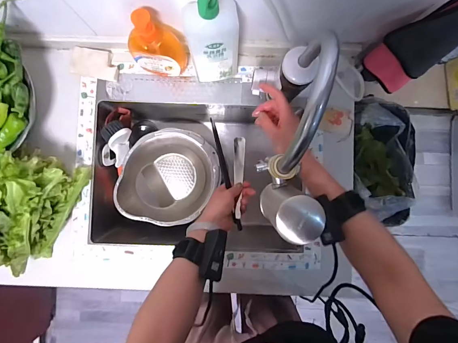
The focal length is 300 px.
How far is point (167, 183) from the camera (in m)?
0.691
